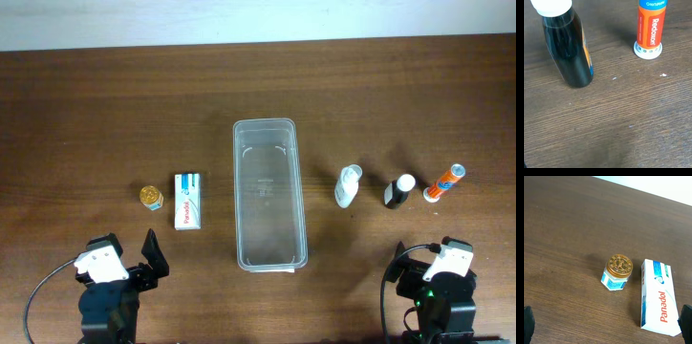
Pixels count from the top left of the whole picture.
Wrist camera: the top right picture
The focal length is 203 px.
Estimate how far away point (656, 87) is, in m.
0.226
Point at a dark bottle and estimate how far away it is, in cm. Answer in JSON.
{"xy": [566, 38], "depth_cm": 16.7}
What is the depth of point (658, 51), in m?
0.245
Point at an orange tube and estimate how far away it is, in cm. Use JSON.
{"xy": [651, 19], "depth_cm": 20.1}
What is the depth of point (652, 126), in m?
0.203
